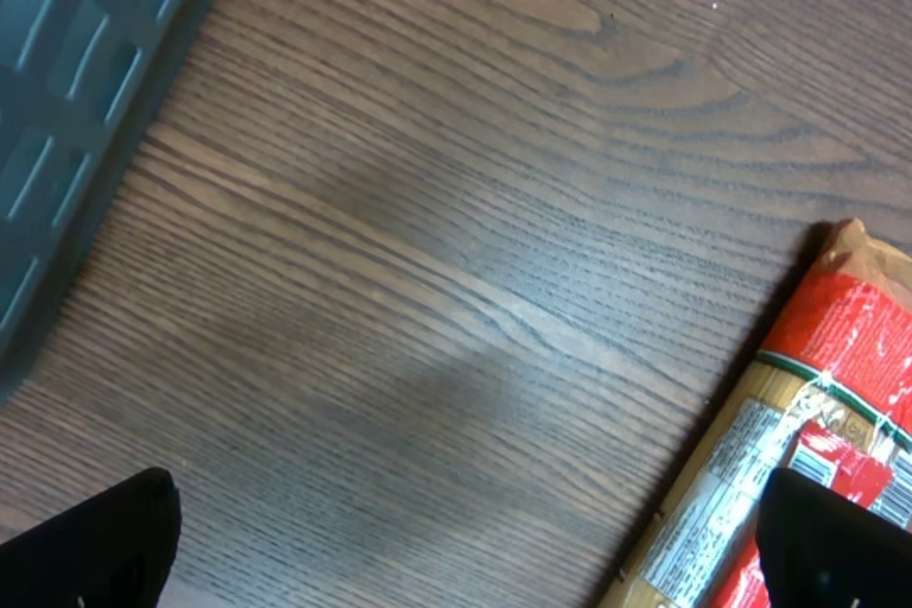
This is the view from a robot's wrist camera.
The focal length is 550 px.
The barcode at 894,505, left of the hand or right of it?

Right.

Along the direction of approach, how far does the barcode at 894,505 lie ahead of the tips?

~3.2 inches.

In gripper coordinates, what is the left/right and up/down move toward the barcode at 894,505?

Right: 6.5 inches; down: 3.4 inches.

